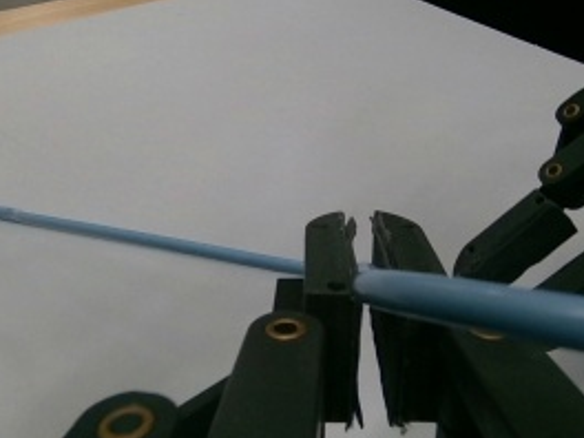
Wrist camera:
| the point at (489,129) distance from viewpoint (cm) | 33.4 |
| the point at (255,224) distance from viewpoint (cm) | 24.7 |
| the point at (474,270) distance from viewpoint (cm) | 16.3 |
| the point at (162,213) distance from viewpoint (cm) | 24.7 |
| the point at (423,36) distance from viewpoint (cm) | 44.0 |
